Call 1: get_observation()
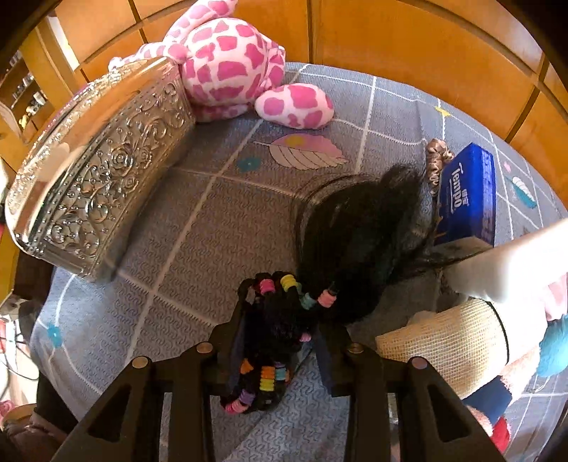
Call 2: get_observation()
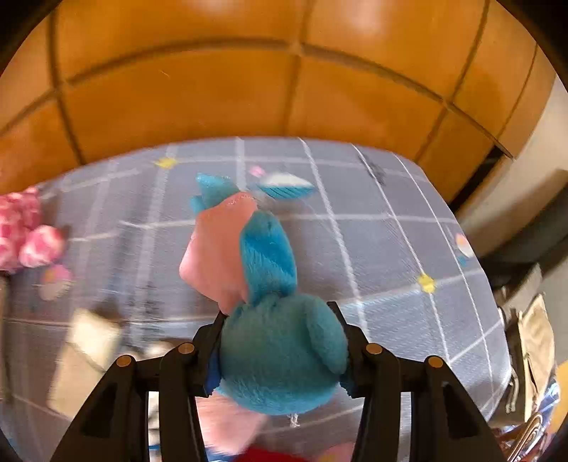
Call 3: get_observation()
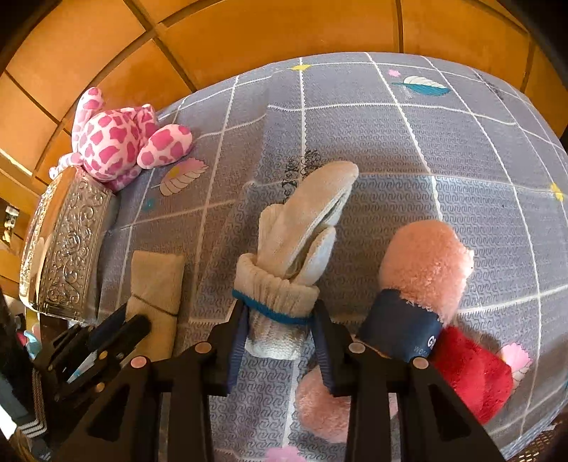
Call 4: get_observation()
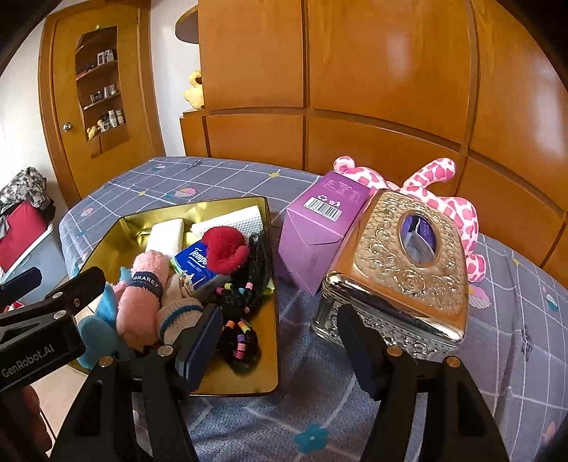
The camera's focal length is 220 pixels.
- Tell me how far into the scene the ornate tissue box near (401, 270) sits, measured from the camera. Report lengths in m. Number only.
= 0.136
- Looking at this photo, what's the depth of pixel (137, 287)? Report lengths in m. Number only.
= 0.196
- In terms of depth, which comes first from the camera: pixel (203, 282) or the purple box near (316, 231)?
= purple box near (316, 231)
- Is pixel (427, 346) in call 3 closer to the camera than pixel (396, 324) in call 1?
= Yes.
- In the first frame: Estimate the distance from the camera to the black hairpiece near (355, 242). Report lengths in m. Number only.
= 0.089
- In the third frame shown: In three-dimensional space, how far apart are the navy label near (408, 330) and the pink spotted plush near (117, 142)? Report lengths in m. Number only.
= 0.299
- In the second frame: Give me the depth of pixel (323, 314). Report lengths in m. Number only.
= 0.081
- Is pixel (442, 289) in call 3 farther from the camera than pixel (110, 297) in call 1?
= No.
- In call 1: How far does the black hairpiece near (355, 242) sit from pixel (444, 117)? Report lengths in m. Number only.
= 0.276
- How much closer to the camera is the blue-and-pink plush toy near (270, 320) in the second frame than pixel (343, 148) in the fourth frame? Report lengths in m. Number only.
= 0.390
